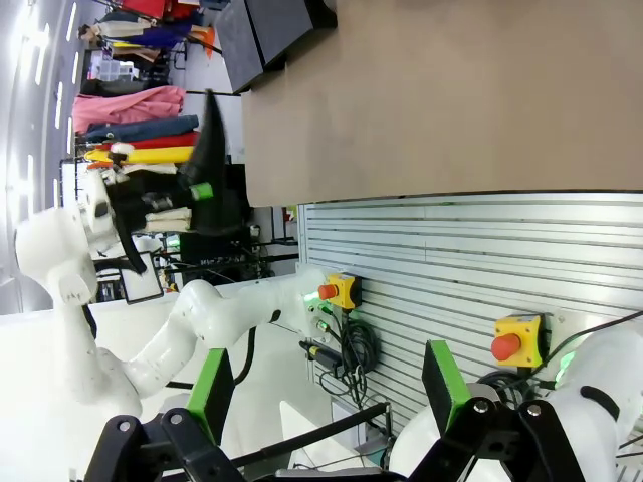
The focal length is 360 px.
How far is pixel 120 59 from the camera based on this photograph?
3.772 meters

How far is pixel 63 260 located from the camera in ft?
1.481

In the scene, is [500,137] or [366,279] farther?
[366,279]

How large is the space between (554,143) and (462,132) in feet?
0.462

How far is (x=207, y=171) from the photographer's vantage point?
0.606 metres

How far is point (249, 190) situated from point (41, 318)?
2.583 feet

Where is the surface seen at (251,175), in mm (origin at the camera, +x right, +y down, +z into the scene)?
(-212, -219, 1088)

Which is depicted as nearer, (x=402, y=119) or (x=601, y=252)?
(x=601, y=252)

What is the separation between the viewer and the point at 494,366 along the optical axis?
613 millimetres

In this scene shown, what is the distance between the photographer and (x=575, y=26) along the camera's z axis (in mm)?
298

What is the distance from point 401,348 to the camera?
827 millimetres

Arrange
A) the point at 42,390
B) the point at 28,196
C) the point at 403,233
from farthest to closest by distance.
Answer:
the point at 28,196 > the point at 42,390 > the point at 403,233

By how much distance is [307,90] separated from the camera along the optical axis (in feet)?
2.568

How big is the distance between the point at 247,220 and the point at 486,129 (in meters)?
3.330

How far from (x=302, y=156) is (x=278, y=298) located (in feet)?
1.236

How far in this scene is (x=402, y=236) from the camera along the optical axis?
2.592ft

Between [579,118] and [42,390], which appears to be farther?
[42,390]

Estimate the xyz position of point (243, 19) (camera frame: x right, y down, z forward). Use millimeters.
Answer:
(-199, -583, 799)

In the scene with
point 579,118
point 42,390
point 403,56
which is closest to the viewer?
point 579,118

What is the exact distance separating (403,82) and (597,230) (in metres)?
0.384

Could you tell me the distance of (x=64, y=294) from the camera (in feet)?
1.507

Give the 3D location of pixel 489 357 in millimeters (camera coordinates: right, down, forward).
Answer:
(317, 209, 620)

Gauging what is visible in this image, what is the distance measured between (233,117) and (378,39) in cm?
323.0
